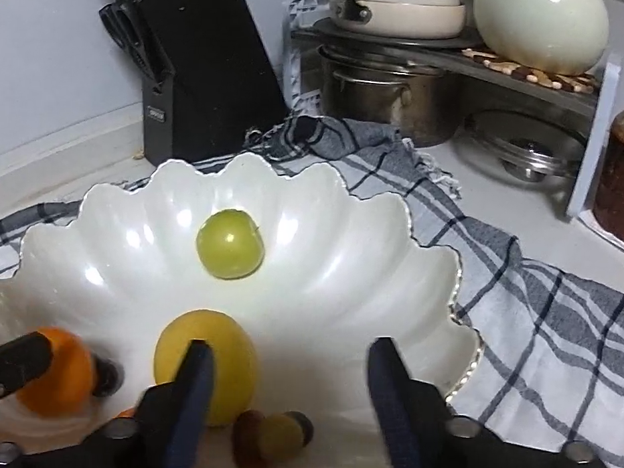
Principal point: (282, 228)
Output the position of the yellow lemon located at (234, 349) relative to the camera: x, y, z in cm, axes x right, y up, z backward. -> [-2.7, -5.3, -19.4]
